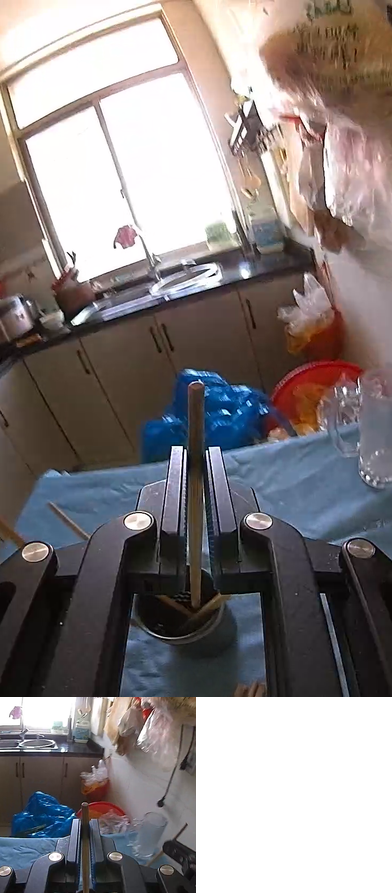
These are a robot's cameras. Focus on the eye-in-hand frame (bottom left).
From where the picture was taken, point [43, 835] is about 68 centimeters away.
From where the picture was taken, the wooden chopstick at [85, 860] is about 12 centimeters away.
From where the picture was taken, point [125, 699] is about 87 centimeters away.
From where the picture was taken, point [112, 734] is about 101 centimeters away.
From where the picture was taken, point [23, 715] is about 154 centimeters away.
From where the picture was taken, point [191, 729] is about 54 centimeters away.
